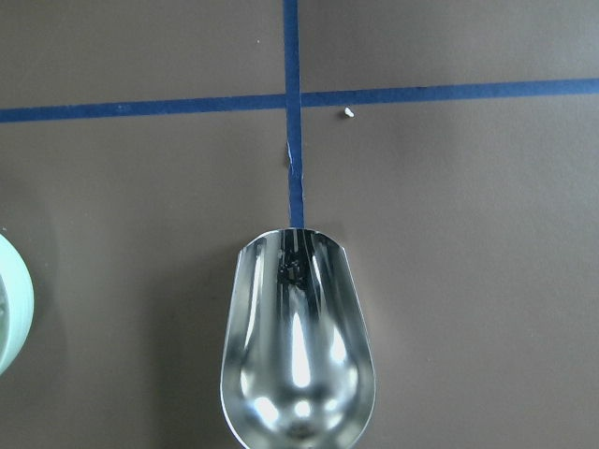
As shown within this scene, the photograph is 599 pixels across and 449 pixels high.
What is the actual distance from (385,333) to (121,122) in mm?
241

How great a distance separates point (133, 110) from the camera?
1.011ft

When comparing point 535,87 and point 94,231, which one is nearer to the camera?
point 535,87

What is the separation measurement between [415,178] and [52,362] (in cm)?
29.7

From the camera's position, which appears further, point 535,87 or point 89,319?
point 89,319

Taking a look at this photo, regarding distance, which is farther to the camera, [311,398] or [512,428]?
[512,428]

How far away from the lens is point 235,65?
303mm

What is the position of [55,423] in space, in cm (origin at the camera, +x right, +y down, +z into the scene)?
(-18.4, 15.0, 32.3)

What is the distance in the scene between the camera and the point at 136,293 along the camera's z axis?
1.034 ft

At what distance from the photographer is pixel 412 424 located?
12.20 inches

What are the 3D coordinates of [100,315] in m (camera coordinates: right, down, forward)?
(-0.147, 0.068, 0.317)

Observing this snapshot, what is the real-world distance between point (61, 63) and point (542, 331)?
39.0 centimetres

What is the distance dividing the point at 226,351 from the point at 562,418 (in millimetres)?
240

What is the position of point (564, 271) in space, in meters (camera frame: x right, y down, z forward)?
(0.183, 0.034, 0.299)

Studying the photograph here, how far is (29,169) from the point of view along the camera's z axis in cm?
31.4

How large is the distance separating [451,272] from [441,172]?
0.070m

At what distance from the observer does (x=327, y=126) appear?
30.2 cm

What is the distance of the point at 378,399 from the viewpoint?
1.017 ft

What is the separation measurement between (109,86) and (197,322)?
0.591 ft

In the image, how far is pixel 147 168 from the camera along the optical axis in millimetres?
310

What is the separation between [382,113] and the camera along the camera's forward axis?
0.982 ft
